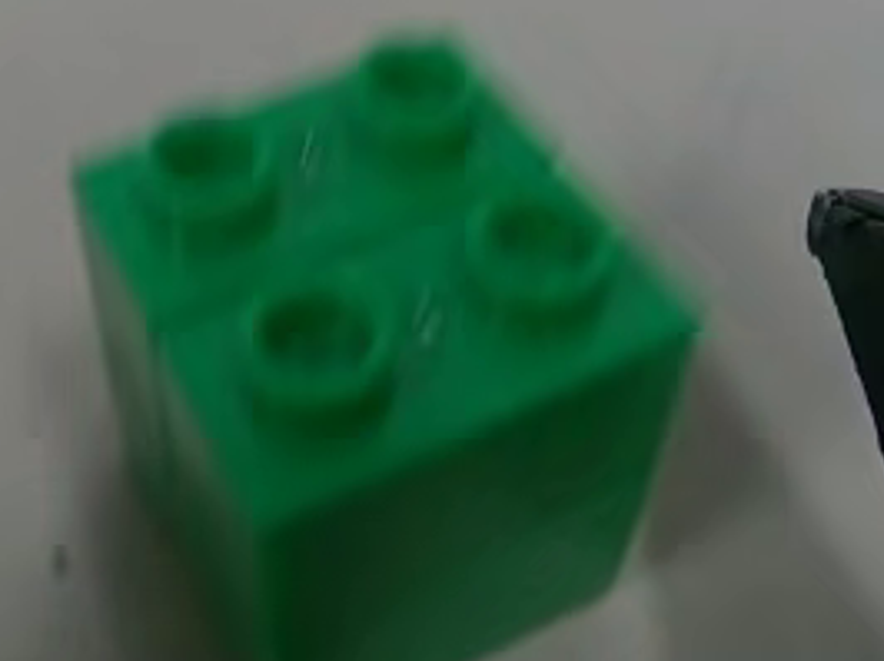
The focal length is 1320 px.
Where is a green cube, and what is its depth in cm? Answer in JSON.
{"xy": [380, 377], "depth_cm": 8.5}
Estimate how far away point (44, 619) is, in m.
0.109
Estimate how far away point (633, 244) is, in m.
0.094
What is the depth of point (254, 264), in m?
0.096
